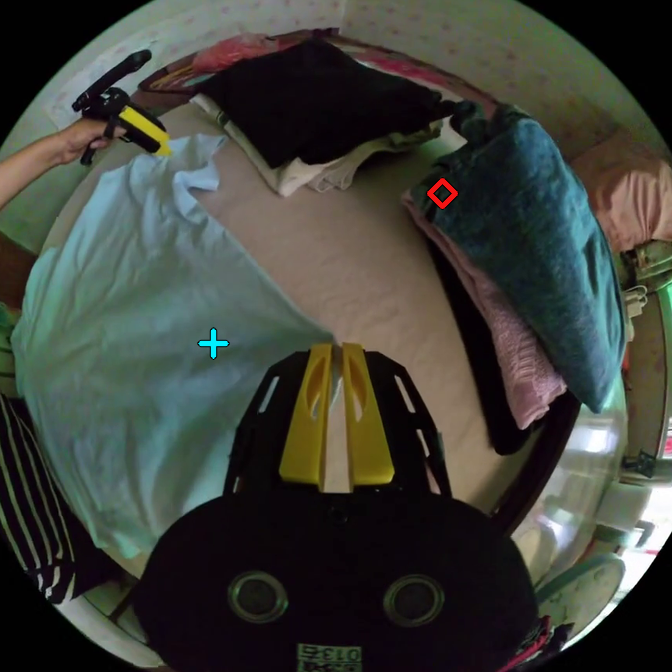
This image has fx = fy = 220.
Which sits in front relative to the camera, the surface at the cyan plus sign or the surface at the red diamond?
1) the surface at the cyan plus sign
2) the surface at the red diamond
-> 2) the surface at the red diamond
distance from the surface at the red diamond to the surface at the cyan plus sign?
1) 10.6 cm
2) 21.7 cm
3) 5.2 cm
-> 2) 21.7 cm
